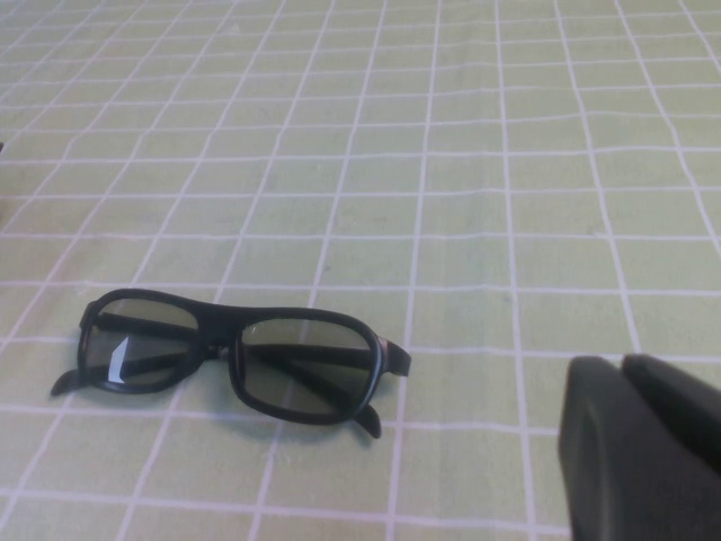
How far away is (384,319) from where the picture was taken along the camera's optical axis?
0.328 meters

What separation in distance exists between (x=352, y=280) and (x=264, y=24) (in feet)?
1.245

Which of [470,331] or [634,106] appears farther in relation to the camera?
[634,106]

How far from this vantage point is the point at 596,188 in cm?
39.1

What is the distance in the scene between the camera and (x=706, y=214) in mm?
364

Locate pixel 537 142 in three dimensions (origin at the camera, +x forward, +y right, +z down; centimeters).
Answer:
(43.5, 11.4, -9.0)

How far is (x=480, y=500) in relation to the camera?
9.92 inches

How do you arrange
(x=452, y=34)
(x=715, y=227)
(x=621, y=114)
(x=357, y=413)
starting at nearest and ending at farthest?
(x=357, y=413) → (x=715, y=227) → (x=621, y=114) → (x=452, y=34)

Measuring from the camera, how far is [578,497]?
0.364 ft

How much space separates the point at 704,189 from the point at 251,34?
412mm

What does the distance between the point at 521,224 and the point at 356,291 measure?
101 millimetres

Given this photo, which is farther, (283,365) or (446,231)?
(446,231)

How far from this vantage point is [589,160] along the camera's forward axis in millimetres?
414

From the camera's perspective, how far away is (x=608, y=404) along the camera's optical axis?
97mm

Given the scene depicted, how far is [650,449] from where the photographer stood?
8.5 centimetres

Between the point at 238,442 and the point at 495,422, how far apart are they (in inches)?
4.13

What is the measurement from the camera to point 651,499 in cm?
7.3

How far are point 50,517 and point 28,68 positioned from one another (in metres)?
0.481

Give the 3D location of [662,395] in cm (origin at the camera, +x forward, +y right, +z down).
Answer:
(9.9, 4.4, 1.6)

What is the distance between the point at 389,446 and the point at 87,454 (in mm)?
124

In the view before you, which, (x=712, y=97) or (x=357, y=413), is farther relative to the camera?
(x=712, y=97)

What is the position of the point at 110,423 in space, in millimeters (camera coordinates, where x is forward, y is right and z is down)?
(295, -106, 59)

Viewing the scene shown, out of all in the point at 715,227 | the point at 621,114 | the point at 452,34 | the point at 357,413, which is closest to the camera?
the point at 357,413
